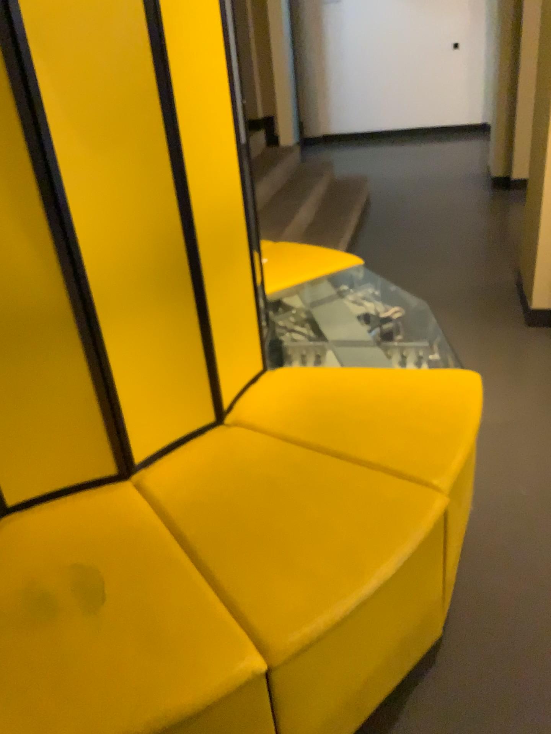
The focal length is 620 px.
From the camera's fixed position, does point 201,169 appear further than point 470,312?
No

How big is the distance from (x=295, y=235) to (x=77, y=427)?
2878 mm

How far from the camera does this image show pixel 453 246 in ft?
13.3

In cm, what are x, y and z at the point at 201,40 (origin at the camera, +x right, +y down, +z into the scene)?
(-16, -69, 133)

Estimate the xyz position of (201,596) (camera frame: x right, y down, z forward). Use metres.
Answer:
(-0.13, 0.41, 1.08)

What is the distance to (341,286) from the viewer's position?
2438 millimetres

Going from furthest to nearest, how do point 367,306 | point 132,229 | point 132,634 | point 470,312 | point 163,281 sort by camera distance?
point 470,312 → point 367,306 → point 163,281 → point 132,229 → point 132,634

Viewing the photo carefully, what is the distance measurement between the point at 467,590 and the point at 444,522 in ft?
1.40

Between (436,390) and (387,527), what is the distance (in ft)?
1.59

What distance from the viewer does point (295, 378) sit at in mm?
1706

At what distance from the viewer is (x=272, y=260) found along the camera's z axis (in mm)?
2598

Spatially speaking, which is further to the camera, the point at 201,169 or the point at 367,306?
the point at 367,306

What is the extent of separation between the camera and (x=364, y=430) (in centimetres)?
146

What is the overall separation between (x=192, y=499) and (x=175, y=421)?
9.3 inches

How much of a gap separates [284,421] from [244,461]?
0.57 feet

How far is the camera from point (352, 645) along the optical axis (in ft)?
3.74

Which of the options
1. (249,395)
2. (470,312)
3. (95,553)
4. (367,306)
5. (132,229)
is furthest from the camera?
(470,312)

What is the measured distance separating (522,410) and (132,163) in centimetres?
176

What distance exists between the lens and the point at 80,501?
4.38 feet

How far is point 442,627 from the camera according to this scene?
1.54 meters

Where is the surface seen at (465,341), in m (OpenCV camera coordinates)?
(0.89, -0.08, 2.88)

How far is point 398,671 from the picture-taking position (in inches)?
53.1

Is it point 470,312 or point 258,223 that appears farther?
point 258,223
